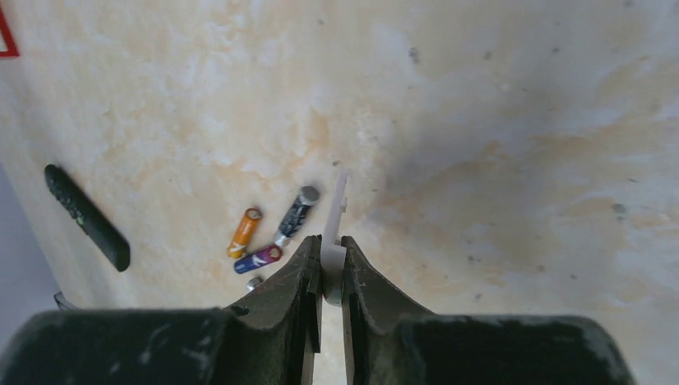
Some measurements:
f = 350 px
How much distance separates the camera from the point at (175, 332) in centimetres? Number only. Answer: 3.3
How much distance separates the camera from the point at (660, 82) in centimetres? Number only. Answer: 9.2
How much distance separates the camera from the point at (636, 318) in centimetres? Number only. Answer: 11.4
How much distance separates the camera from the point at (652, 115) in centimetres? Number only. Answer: 9.5
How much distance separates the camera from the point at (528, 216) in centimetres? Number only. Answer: 12.3
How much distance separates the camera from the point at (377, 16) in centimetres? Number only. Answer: 13.0
